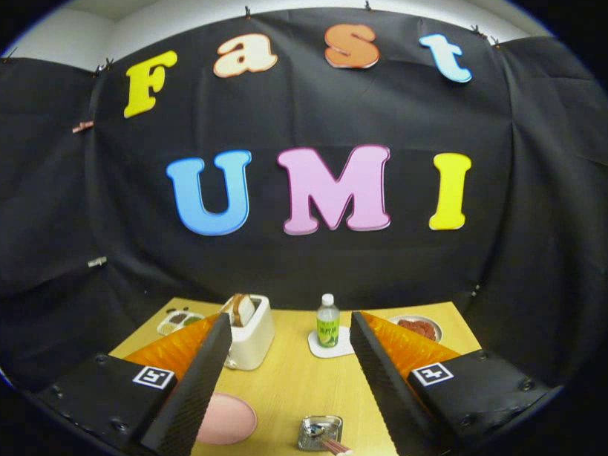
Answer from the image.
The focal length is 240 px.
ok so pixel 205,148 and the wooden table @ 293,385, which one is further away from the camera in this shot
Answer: Pixel 205,148.
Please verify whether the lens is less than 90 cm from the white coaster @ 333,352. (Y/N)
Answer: Y.
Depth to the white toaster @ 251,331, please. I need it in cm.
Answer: Around 52.0 cm.
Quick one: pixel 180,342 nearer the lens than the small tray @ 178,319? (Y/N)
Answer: Y.
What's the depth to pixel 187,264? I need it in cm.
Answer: Around 88.5 cm.
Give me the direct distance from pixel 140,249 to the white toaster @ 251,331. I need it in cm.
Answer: Around 71.6 cm.
